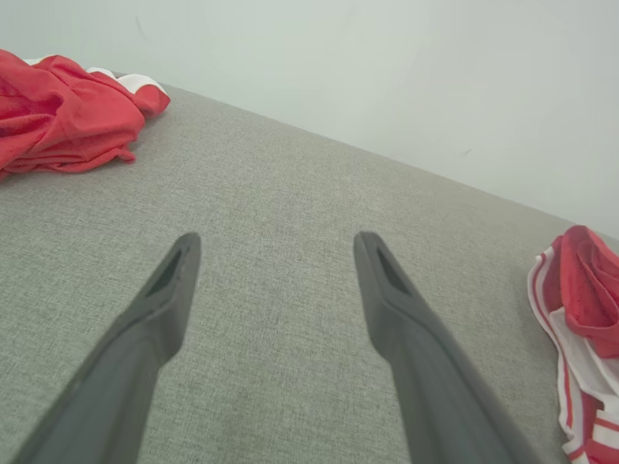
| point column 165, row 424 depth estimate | 16 centimeters |
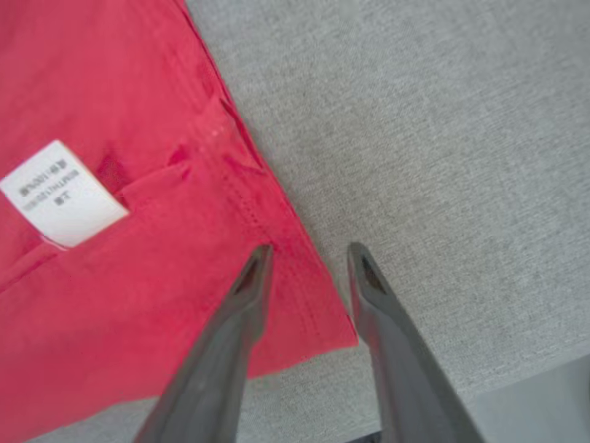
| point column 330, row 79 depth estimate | 12 centimeters |
